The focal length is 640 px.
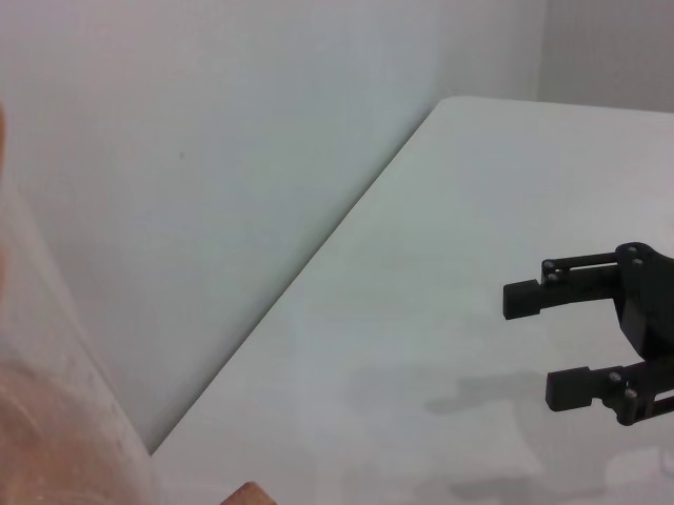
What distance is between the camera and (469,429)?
39.5cm

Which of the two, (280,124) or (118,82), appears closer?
(118,82)

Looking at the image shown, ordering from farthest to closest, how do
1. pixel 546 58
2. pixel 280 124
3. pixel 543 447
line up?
pixel 546 58
pixel 280 124
pixel 543 447

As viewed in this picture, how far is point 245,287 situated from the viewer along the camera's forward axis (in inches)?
19.41

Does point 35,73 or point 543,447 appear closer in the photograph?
point 35,73

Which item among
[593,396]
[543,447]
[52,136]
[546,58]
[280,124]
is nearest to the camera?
[593,396]

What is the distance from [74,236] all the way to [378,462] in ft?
0.71

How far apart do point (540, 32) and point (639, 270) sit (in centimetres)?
94.0

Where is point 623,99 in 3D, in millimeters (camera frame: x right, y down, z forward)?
(509, -270, 1123)

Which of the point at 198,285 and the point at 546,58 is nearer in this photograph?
the point at 198,285

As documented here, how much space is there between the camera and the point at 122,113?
352 mm

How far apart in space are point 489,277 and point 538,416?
0.437 ft

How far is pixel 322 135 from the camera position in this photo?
55.0cm

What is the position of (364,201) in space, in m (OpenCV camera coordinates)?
(0.033, -0.050, 0.603)

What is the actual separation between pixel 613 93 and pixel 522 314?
96.0 cm

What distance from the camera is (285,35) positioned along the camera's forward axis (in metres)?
0.47

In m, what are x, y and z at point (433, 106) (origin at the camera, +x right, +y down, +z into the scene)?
(0.122, -0.175, 0.758)

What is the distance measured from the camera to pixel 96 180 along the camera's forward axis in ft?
1.13

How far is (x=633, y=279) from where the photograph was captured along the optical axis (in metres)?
0.29

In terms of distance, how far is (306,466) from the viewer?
386 millimetres

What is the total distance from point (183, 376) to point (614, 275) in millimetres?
285

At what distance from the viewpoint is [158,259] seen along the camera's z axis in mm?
401

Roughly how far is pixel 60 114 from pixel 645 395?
29.0cm
